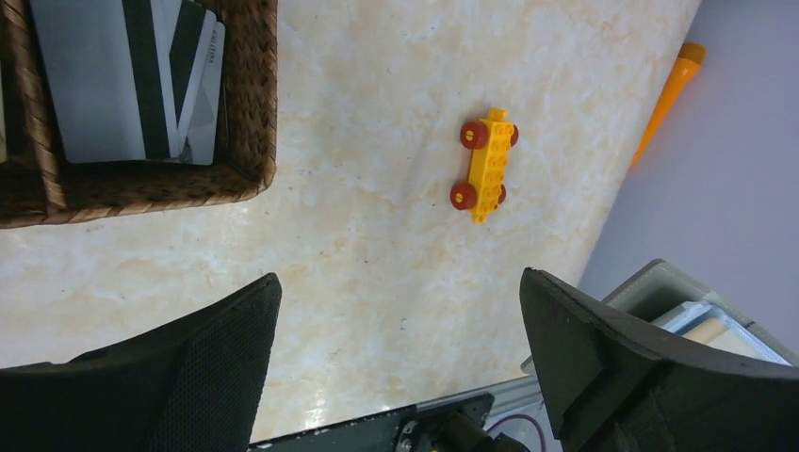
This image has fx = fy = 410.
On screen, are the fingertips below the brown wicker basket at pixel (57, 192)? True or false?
True.
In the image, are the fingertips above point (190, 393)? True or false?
True.
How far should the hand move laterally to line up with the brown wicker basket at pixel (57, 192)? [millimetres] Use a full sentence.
Compared with the fingertips, the brown wicker basket at pixel (57, 192) sits off to the side by 143 millimetres left.
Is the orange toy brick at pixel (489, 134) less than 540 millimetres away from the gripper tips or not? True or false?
true
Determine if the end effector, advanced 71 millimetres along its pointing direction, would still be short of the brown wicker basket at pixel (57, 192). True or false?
false
